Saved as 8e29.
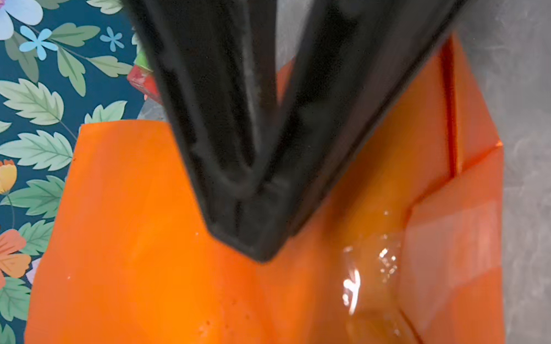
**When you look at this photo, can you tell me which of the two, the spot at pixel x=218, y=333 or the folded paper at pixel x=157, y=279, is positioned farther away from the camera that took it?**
the folded paper at pixel x=157, y=279

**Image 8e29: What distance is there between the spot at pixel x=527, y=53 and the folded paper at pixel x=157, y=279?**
0.176 m

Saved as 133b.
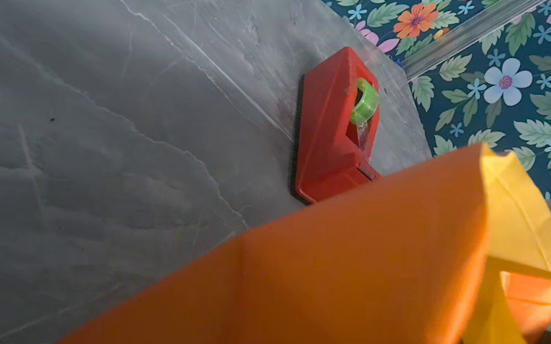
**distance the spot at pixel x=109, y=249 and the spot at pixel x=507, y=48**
0.757 m

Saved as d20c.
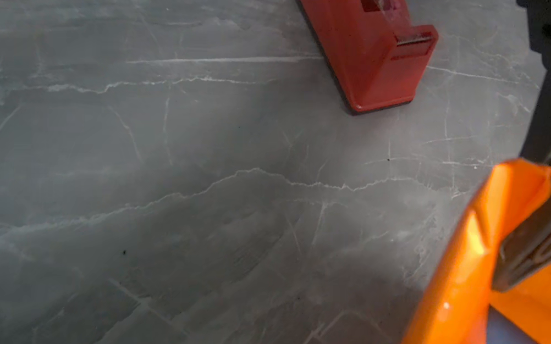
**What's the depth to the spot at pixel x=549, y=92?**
0.093 m

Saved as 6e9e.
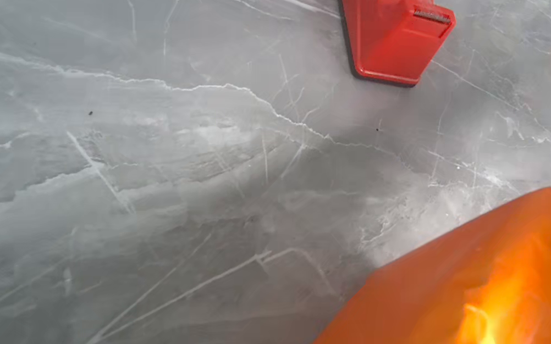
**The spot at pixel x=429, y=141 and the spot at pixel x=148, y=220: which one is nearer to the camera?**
the spot at pixel x=148, y=220

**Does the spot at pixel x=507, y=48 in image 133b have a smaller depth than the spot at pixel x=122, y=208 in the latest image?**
no

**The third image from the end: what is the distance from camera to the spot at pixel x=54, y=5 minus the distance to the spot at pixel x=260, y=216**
-0.052 m

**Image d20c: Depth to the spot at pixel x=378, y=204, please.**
0.256 m

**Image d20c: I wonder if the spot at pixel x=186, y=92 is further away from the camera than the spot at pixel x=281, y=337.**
yes

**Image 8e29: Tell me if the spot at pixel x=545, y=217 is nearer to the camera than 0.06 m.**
no

